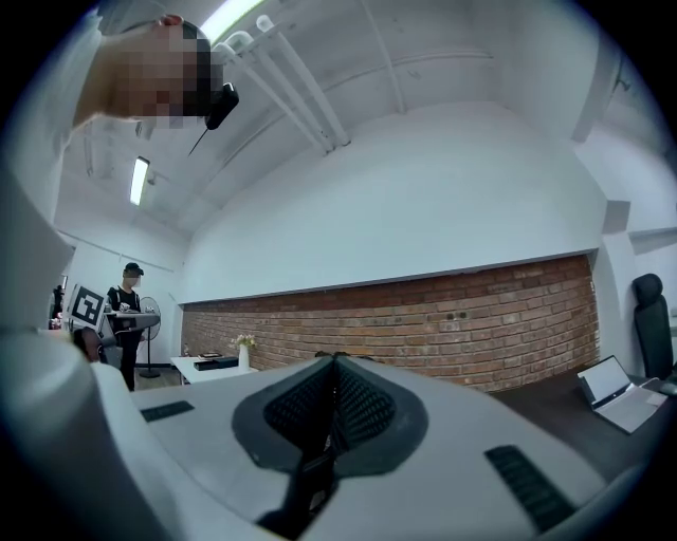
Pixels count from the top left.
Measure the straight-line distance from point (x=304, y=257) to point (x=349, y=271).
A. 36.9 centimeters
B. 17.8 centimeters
A.
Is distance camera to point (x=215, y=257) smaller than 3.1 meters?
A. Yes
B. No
A.
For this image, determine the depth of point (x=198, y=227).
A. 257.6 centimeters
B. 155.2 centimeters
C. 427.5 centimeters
A.
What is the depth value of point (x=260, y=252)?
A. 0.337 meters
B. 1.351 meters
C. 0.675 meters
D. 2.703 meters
B.
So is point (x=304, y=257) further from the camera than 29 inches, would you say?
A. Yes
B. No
A.
